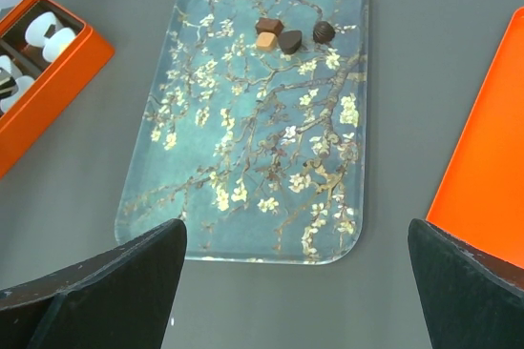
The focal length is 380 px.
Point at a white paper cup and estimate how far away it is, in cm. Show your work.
Location: (64, 36)
Endpoints: (43, 57), (72, 29)
Span in the image = sqrt((72 - 43)^2 + (57 - 29)^2) = 40 px
Physical span ≈ 6.7 cm
Distance = focal length * physical span / span in the image = 380 * 6.7 / 40 = 63.6 cm
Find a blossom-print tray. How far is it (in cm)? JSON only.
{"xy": [249, 153], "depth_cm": 46.3}
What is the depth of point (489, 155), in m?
0.386
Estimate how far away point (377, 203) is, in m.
0.399
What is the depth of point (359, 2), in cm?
51.0
